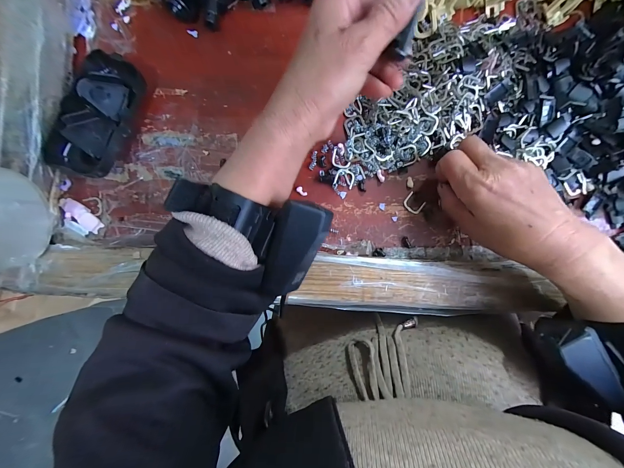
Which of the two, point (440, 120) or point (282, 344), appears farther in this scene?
point (282, 344)

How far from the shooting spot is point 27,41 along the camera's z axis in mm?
226

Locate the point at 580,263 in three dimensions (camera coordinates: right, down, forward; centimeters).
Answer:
(17.7, 1.9, 17.3)

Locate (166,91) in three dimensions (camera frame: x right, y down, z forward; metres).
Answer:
(-0.143, -0.140, 0.258)

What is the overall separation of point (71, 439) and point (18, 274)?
0.186m

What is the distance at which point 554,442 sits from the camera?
0.125 meters

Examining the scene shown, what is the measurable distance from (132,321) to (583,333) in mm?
300

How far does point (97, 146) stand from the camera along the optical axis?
243mm

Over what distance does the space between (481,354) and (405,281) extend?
8.1 centimetres

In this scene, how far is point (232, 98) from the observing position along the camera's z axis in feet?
0.847

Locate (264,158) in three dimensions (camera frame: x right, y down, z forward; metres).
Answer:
(-0.030, -0.047, 0.165)

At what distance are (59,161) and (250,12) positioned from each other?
0.750ft

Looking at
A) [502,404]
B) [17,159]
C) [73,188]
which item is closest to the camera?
[502,404]

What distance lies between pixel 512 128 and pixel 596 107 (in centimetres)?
7.2

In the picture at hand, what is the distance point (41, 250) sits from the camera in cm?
22.9

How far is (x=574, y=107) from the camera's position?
0.247m

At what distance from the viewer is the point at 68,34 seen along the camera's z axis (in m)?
0.248

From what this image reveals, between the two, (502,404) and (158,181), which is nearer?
(502,404)

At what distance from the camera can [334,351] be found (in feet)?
0.826

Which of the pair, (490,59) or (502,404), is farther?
(490,59)

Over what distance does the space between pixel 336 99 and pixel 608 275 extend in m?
0.210

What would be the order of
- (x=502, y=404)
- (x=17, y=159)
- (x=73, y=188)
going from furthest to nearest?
(x=73, y=188) > (x=17, y=159) > (x=502, y=404)

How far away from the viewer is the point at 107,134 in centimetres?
24.7
